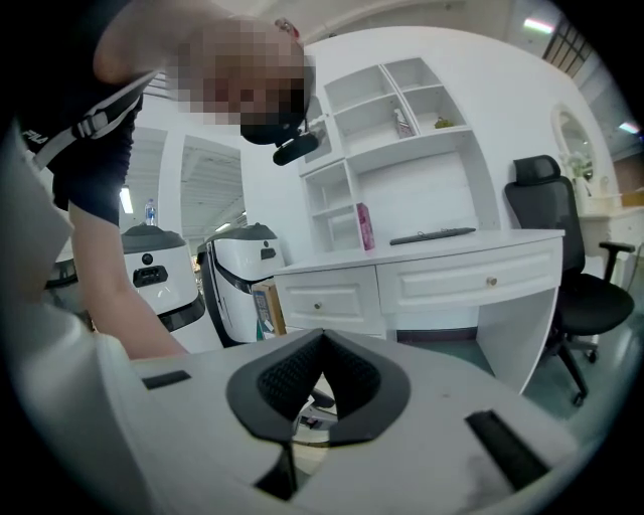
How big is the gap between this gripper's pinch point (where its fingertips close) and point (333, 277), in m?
0.360

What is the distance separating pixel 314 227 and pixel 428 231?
2.414 ft

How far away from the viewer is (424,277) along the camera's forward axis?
0.348 m

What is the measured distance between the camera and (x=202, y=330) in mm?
650

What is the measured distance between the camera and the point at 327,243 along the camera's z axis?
1.054m

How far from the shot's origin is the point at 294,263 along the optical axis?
149.0 cm

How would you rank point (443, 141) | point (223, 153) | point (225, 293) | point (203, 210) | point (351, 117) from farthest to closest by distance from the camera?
point (203, 210)
point (223, 153)
point (225, 293)
point (351, 117)
point (443, 141)

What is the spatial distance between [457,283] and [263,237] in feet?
3.991

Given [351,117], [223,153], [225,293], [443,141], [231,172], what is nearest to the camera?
[443,141]

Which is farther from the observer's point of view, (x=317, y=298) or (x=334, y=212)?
(x=334, y=212)

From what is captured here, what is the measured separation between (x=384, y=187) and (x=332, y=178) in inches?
14.57

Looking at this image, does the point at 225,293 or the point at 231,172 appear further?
the point at 231,172

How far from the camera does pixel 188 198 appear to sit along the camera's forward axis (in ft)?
9.953

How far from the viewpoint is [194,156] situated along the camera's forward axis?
5.266 ft

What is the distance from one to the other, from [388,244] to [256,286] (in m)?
0.786

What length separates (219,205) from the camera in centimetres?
410.3

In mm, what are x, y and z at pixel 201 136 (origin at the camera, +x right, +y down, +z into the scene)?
(-1548, -1472, 1338)

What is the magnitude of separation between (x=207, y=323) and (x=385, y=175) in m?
1.480

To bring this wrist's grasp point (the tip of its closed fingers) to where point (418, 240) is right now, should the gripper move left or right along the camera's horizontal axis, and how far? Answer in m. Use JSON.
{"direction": "right", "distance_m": 0.509}

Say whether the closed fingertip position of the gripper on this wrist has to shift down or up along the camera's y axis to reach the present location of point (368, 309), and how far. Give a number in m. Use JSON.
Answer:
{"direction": "down", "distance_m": 0.122}

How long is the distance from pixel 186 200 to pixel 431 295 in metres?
4.946

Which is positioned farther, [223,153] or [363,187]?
[223,153]

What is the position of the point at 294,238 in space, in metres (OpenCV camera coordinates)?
(-0.276, -0.119, 1.454)

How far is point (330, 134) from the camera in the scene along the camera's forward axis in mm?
774

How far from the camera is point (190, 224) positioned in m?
4.704

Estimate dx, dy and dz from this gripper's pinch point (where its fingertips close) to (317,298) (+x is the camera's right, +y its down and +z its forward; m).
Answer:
(-0.011, 0.108, 0.394)

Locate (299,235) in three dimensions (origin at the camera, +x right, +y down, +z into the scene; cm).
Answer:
(-22.1, -14.4, 141.8)
